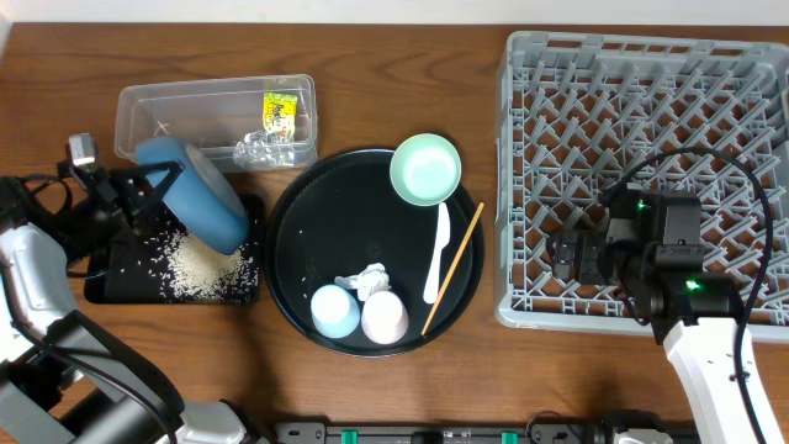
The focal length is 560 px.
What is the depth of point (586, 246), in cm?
70.0
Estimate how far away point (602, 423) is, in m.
0.716
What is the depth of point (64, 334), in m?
0.422
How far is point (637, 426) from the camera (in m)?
0.679
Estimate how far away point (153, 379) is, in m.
0.476
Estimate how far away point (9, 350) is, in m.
0.435
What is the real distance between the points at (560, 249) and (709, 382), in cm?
26.3
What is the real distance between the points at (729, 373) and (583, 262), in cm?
24.1
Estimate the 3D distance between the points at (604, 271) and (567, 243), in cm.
5.7
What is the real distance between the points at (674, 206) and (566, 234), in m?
0.158
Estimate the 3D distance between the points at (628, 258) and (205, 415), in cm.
51.9
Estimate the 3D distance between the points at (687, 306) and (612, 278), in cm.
15.8
